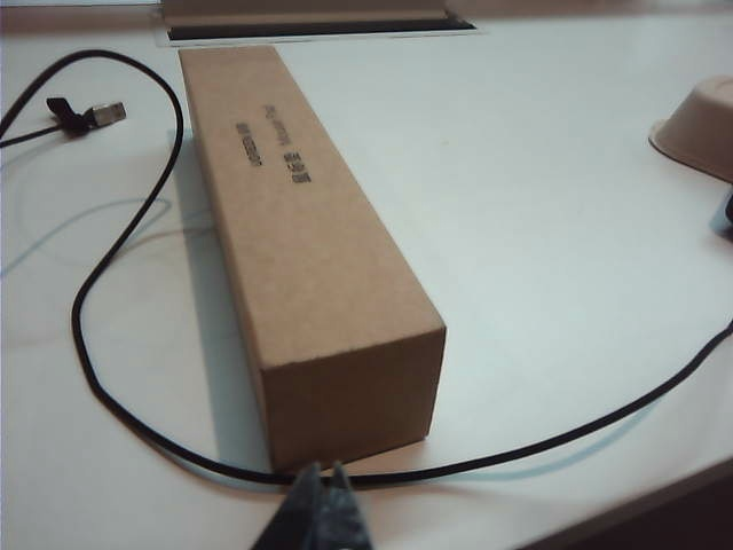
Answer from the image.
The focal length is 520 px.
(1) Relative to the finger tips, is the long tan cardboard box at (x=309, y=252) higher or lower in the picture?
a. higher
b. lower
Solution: a.
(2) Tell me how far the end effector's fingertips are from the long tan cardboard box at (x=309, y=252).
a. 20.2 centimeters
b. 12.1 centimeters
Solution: b.
